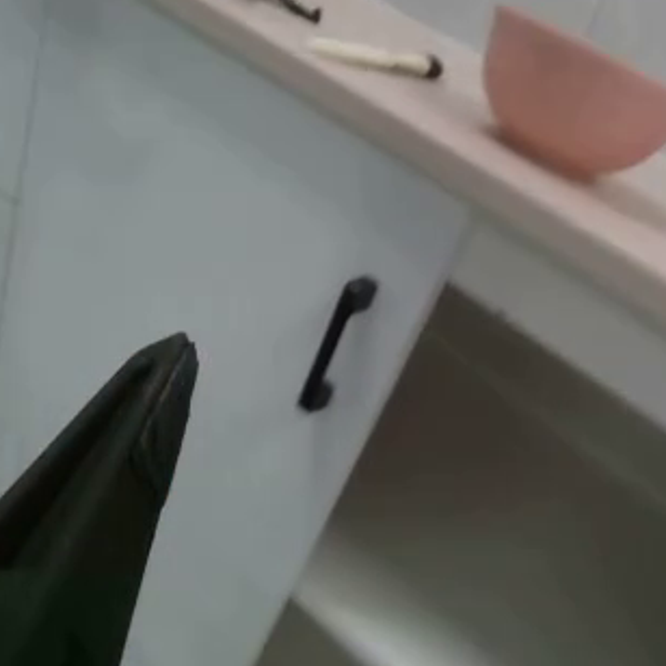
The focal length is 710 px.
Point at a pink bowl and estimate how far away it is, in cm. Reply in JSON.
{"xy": [589, 115], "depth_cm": 39.8}
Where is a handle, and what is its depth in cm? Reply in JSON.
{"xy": [360, 290], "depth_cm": 41.9}
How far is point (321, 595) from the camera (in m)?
0.551
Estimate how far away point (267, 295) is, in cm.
47.9
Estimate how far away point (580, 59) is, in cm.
38.0
